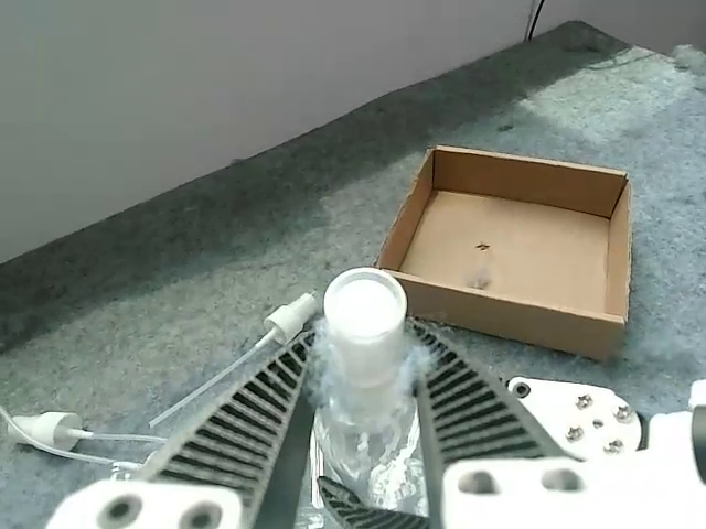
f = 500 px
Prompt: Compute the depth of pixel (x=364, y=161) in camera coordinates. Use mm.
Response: 481

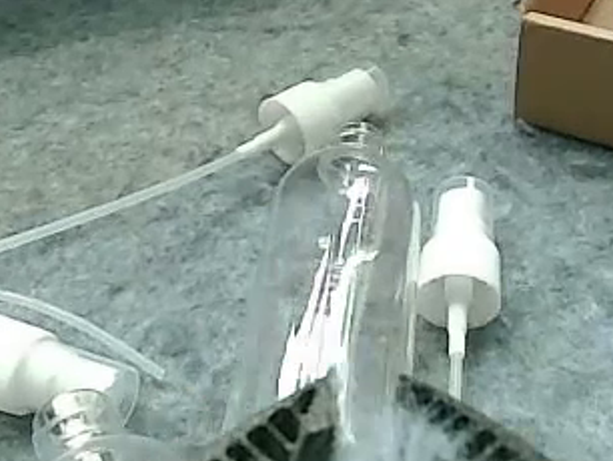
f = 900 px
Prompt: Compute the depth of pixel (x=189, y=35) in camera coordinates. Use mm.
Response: 351

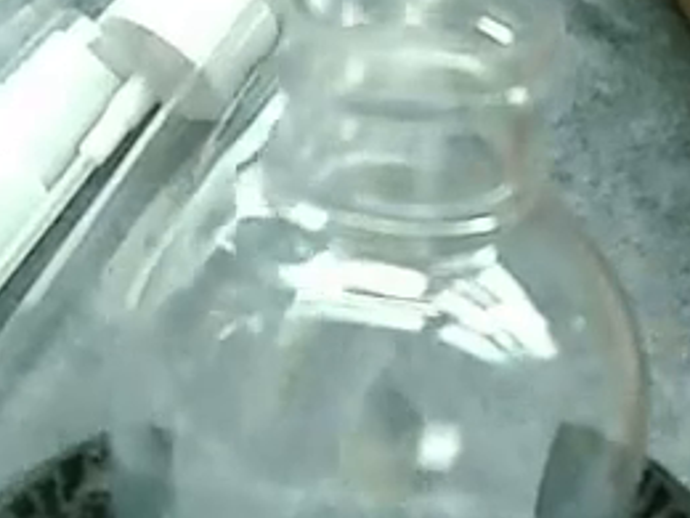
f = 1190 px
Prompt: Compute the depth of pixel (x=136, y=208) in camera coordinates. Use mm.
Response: 183

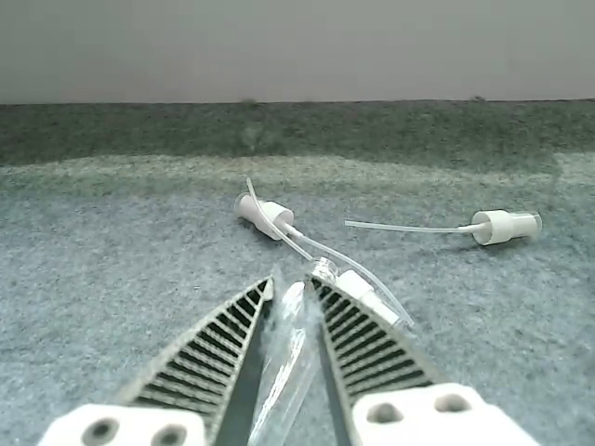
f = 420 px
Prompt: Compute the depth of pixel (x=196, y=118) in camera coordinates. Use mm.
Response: 424

